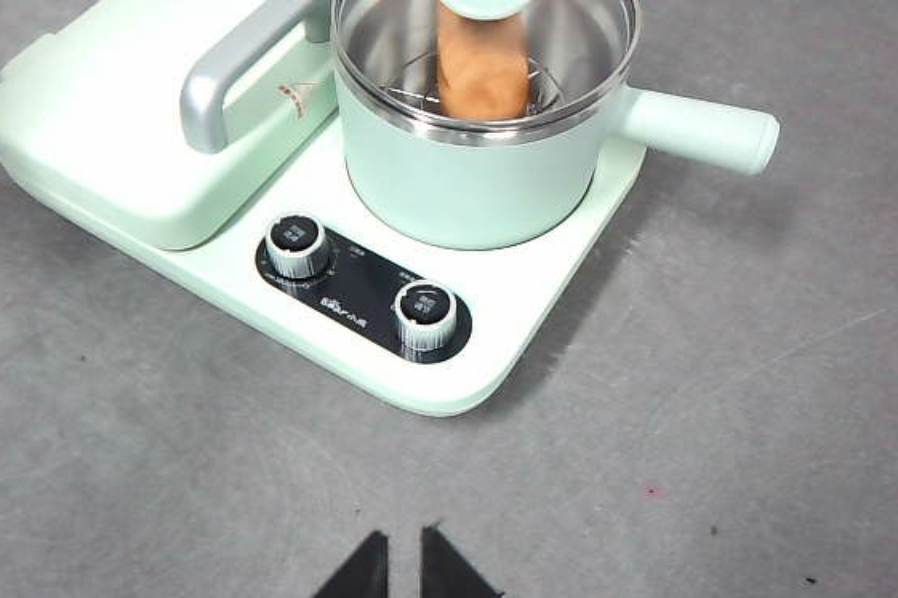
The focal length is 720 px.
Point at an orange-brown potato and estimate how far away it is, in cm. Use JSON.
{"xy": [482, 64], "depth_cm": 37.7}
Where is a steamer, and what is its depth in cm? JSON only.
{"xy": [479, 168], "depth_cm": 35.8}
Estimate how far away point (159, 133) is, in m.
0.411
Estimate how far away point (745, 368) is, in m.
0.442
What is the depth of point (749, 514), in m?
0.399
